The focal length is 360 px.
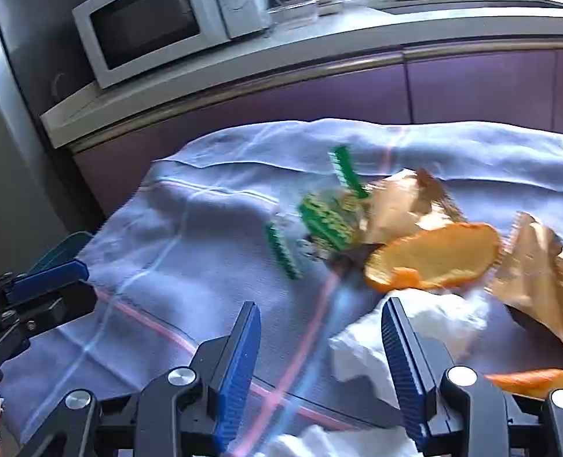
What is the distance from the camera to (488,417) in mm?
58

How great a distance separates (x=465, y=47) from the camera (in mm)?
522

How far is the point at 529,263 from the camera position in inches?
6.27

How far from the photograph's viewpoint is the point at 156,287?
0.265 metres

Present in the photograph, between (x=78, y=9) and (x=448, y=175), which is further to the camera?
(x=78, y=9)

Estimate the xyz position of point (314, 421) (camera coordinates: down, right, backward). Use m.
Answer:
(0.097, 0.014, -0.160)

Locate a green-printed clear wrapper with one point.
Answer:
[329,216]

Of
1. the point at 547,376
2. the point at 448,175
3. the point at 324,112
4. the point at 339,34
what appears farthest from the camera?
the point at 324,112

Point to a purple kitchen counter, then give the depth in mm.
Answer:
(433, 37), 519 mm

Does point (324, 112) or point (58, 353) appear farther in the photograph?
point (324, 112)

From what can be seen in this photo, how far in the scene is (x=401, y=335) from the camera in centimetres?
9.6

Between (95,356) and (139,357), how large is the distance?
46mm

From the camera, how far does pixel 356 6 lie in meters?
0.877

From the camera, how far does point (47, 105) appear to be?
2.188ft

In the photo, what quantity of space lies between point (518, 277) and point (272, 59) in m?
0.538

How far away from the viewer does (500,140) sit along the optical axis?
28.0cm

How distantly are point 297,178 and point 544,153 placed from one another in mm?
234

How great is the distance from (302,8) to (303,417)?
827 mm

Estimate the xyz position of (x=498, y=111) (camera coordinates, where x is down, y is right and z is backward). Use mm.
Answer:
(-236, 430, -587)
